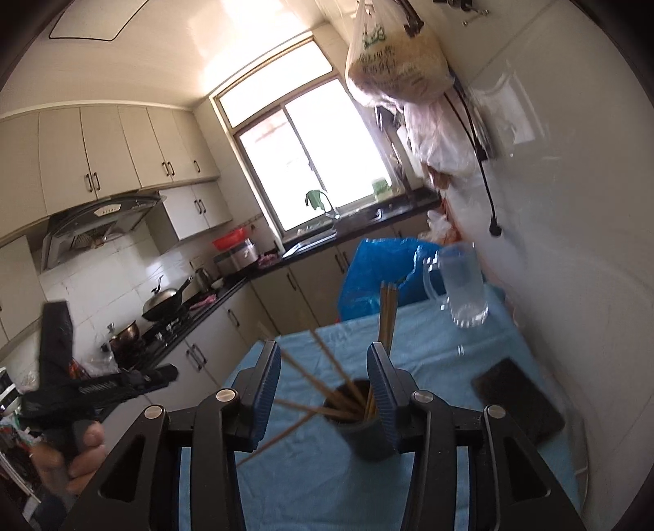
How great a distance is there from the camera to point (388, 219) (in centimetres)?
141.7

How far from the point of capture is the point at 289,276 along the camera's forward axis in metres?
1.73

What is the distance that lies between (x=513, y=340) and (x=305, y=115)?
220.1cm

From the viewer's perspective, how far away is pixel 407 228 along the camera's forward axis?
140.4cm

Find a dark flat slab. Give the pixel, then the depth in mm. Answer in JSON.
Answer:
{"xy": [519, 400], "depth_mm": 225}

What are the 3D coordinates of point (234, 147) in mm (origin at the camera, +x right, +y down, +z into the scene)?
(-822, -1270, 2012)

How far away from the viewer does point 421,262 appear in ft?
2.21

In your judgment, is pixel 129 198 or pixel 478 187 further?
pixel 129 198

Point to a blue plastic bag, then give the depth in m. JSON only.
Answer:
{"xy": [376, 273], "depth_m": 0.864}

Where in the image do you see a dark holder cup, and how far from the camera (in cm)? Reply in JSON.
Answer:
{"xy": [360, 433], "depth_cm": 24.4}

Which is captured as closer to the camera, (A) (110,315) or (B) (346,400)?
(B) (346,400)

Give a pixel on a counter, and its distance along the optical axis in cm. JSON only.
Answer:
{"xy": [429, 360], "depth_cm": 40.2}

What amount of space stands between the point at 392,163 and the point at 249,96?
151.3cm

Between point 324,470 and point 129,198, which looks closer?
point 324,470

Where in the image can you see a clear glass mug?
(462, 281)

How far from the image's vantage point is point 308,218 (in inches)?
87.54

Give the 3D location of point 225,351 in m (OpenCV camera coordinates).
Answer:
(-0.588, 0.417, 1.413)

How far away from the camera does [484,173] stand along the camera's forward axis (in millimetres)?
499

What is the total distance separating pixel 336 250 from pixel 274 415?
4.064ft

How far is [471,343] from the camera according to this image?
38.3 centimetres

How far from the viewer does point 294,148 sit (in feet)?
6.50

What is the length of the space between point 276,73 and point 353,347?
2.41m
